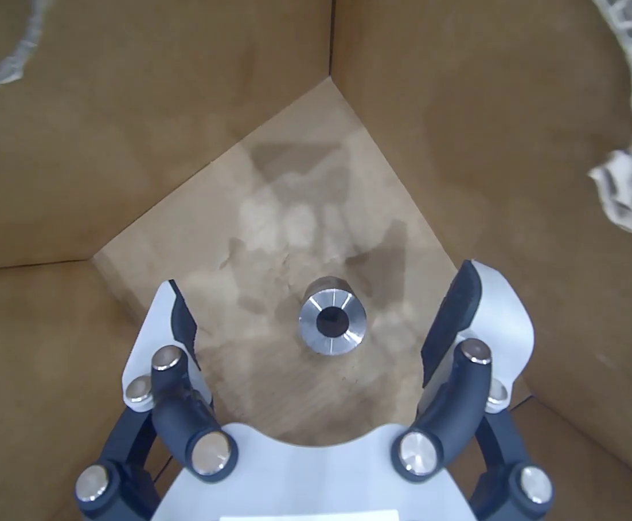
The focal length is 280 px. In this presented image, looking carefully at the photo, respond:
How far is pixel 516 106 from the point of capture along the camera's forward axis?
0.237ft

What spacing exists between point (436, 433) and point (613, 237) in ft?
0.236

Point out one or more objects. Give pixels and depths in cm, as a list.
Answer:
- small metal cylinder (331, 323): 16.2 cm

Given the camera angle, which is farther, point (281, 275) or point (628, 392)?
point (281, 275)

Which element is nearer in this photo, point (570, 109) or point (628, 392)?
point (570, 109)

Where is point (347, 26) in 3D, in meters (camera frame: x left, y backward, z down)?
(-0.014, -0.122, -0.109)

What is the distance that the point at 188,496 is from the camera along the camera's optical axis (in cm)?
5.6

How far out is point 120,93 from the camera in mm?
97

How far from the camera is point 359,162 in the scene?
0.633 ft

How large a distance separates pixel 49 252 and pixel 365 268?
7.63 inches

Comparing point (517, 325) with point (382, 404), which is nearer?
point (517, 325)

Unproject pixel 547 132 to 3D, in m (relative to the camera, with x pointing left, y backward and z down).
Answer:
(-0.063, -0.069, -0.035)

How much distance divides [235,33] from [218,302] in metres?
0.164

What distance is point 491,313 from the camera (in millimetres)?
81

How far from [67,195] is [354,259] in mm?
163

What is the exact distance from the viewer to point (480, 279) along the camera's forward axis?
8.7cm

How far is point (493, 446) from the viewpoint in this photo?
0.072 metres

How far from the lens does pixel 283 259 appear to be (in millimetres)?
203
